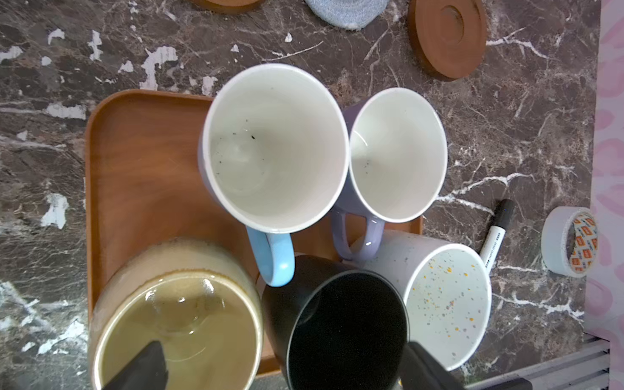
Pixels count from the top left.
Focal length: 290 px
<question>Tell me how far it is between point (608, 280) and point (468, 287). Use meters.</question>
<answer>approx 0.470 meters</answer>
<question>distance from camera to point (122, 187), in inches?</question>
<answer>8.0 inches.</answer>
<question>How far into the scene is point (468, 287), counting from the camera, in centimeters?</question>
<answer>It's 25.2 centimeters away.</answer>
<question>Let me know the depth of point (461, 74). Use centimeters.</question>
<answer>Looks like 34.8 centimeters.</answer>
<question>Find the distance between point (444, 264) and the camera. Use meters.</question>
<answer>0.265 meters.</answer>
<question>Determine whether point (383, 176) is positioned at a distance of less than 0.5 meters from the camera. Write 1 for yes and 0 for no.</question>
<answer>1</answer>
